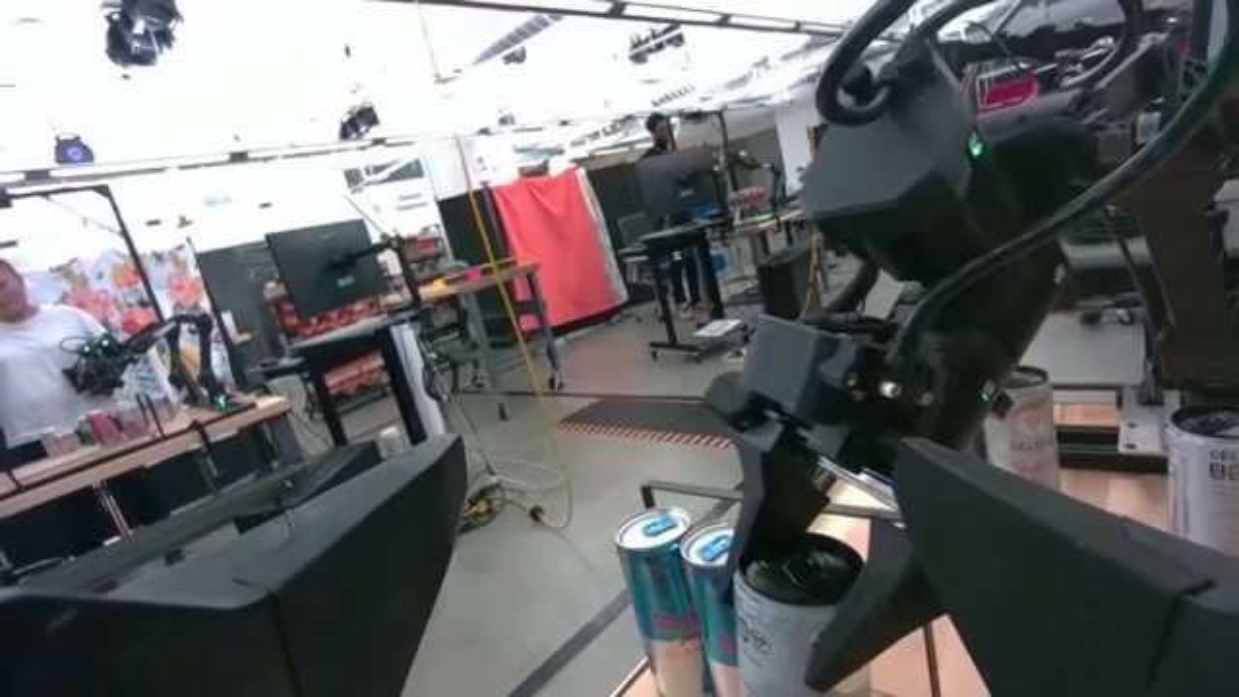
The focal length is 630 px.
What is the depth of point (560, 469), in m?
3.188
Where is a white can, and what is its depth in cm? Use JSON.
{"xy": [1021, 436], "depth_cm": 54.9}
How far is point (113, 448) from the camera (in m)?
2.178
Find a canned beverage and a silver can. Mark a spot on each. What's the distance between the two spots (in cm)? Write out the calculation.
Canned beverage: at (651, 531), depth ≈ 40.7 cm
Silver can: at (785, 603), depth ≈ 25.3 cm
Difference across the image ≈ 5.0 cm
Depth difference = 40.7 - 25.3 = 15.4 cm
Straight-line distance = √(difference across the image² + depth difference²) = √(5.0² + 15.4²) = 16.2 cm
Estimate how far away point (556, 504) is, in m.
2.841
